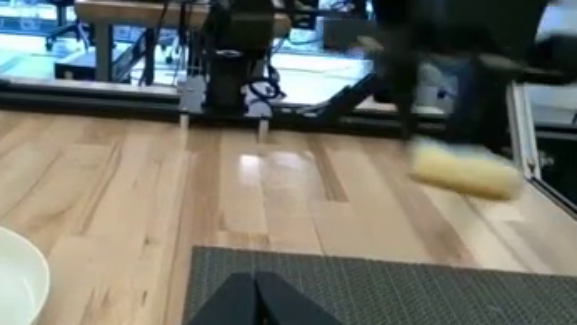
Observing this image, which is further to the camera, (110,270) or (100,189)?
(100,189)

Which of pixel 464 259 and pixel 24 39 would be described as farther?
pixel 24 39

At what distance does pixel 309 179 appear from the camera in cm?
60.3

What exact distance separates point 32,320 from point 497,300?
0.331 meters

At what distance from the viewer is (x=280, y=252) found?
0.445m

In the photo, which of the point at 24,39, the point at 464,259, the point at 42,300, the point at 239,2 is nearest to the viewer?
the point at 42,300

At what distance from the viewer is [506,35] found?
0.353 meters

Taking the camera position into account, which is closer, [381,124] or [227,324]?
[227,324]

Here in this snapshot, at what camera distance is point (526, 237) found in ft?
1.756

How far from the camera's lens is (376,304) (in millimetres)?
394

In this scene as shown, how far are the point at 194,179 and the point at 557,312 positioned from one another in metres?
0.342

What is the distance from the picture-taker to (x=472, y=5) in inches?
13.55

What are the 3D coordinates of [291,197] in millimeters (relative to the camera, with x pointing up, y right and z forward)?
(-36, 1, 549)

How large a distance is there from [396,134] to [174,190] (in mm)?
361

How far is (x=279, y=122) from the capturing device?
760mm

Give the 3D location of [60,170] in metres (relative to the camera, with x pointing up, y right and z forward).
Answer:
(-0.008, -0.238, 0.539)

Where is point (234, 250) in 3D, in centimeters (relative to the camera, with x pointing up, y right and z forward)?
(-7.2, -4.5, 43.7)

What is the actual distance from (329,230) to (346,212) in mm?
48

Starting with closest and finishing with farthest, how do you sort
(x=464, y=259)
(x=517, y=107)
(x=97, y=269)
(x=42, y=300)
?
1. (x=42, y=300)
2. (x=97, y=269)
3. (x=464, y=259)
4. (x=517, y=107)

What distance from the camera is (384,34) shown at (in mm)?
396

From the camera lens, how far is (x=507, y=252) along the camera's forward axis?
500mm

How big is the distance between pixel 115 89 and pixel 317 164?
0.344 m

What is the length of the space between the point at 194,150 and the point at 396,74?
0.309 meters
